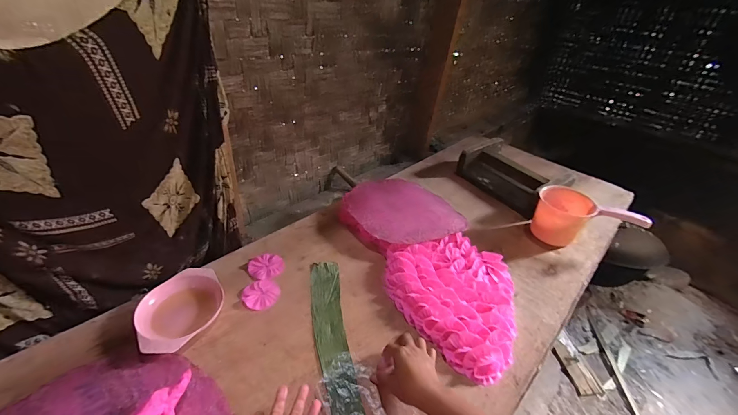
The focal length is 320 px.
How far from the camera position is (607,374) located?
160.0cm

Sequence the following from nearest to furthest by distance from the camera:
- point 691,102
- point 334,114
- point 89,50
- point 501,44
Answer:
point 89,50
point 334,114
point 501,44
point 691,102

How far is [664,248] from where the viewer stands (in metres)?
1.798

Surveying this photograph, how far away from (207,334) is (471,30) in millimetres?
1416

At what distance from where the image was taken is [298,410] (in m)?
0.478

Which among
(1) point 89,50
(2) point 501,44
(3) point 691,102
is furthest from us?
(3) point 691,102

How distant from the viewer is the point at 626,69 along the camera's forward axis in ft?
6.415

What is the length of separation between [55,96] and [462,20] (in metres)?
1.140

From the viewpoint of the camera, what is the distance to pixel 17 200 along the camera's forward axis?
47.2 cm

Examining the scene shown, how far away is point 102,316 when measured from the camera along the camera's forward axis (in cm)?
60.6

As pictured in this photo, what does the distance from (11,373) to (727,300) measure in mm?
2869

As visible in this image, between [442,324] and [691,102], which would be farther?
[691,102]

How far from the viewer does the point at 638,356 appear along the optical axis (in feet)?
5.519

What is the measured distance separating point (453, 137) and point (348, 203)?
3.394ft

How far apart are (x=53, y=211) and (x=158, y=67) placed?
0.933ft

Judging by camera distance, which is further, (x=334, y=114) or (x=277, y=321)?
(x=334, y=114)

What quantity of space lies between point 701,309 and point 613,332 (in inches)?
21.80

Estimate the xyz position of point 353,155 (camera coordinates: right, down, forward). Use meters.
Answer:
(-0.059, -0.199, 1.232)

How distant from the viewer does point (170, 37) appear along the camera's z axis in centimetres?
52.2

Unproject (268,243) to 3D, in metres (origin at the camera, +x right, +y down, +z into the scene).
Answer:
(-0.257, 0.091, 0.816)

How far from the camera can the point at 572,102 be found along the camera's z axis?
7.330 ft

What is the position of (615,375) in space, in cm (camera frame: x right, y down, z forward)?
(124.3, 85.1, 161.6)

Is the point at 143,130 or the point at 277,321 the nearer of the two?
the point at 143,130
